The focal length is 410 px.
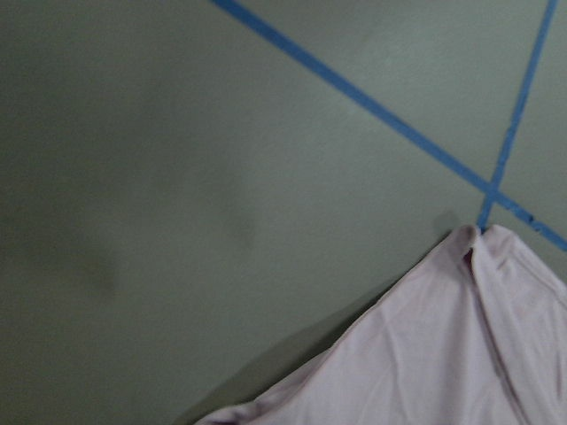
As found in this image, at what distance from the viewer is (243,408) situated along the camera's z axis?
0.760ft

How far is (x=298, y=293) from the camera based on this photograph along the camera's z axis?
24.6 centimetres

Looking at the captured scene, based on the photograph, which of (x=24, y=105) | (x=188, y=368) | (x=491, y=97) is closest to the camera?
(x=24, y=105)

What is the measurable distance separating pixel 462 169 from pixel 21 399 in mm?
294

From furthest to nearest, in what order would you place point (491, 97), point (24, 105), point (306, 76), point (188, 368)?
1. point (491, 97)
2. point (306, 76)
3. point (188, 368)
4. point (24, 105)

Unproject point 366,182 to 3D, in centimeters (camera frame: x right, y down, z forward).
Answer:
(5.2, -2.0, 26.1)

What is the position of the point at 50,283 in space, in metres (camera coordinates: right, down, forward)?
(-0.114, 0.034, 0.201)

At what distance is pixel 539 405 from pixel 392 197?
197mm

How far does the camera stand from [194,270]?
22.6 cm

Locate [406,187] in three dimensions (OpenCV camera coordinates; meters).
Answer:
(0.080, -0.018, 0.271)

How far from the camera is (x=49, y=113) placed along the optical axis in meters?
0.200

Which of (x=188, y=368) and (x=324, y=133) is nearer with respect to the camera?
(x=188, y=368)

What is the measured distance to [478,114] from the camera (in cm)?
29.1

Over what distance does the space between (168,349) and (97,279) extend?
53mm

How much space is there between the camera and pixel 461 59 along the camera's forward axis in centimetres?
28.5

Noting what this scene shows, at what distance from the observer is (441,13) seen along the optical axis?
0.279m

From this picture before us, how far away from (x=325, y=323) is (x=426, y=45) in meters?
0.194

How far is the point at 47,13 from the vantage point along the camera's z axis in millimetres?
200

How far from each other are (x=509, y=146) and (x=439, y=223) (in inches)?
3.35

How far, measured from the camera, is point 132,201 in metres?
0.214

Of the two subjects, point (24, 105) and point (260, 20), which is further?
point (260, 20)

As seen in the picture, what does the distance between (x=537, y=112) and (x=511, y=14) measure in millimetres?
74

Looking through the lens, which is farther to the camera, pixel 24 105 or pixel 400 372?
pixel 400 372
